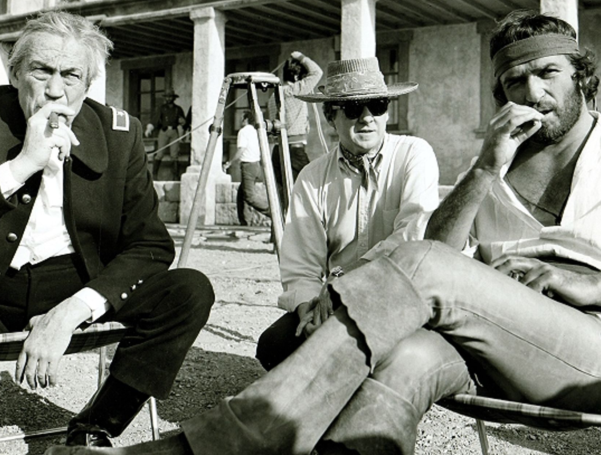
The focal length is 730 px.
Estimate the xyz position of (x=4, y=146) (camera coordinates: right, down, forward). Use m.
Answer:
(-1.07, -0.29, 2.67)

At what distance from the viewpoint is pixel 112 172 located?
2.86 metres

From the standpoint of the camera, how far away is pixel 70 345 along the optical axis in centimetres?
257

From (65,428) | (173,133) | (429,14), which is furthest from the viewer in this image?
(173,133)

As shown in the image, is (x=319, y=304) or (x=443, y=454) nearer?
(x=319, y=304)

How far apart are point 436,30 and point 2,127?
39.4 feet

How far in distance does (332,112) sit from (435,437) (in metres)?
1.40

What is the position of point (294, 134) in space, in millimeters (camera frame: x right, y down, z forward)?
(-73, -1081, 8547)

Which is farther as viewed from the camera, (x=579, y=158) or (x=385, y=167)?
(x=385, y=167)

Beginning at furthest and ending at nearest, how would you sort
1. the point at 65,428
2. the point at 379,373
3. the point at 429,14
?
the point at 429,14 > the point at 65,428 > the point at 379,373

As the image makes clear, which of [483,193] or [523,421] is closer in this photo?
[523,421]

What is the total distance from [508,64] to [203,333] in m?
3.06

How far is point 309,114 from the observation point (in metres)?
14.4

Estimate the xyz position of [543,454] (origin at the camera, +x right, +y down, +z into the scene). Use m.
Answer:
(0.95, 0.89, 2.85)

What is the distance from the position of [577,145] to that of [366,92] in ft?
2.81

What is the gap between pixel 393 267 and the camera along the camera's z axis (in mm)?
1769

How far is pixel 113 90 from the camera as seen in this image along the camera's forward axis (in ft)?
58.1

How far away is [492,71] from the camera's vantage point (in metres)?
2.59

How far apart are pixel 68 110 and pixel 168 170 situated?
46.9ft

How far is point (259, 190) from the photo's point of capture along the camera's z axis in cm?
1048

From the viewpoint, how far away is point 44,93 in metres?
2.70

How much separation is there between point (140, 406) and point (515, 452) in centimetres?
145

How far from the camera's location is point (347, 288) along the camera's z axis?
1.73m
